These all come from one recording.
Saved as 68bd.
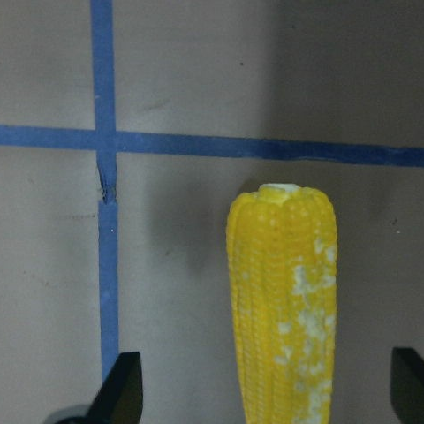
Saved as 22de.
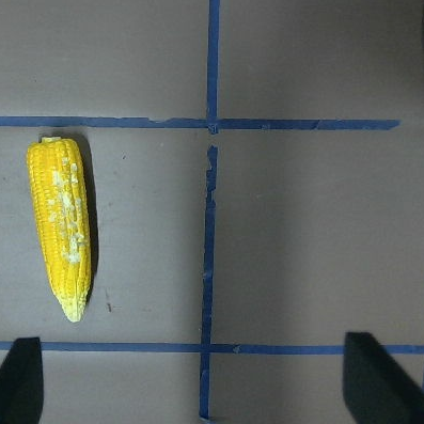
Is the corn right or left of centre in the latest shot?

left

